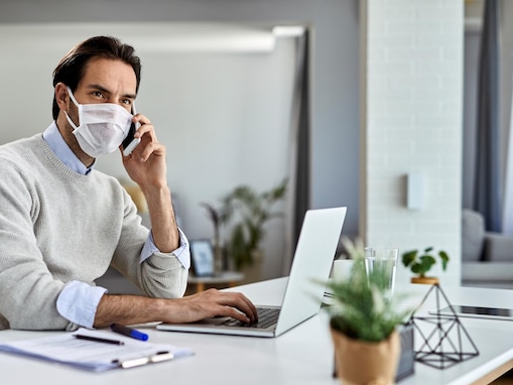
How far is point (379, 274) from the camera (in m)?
1.634
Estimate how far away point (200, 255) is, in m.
6.316
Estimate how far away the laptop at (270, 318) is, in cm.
140.9
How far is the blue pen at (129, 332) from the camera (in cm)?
136.6
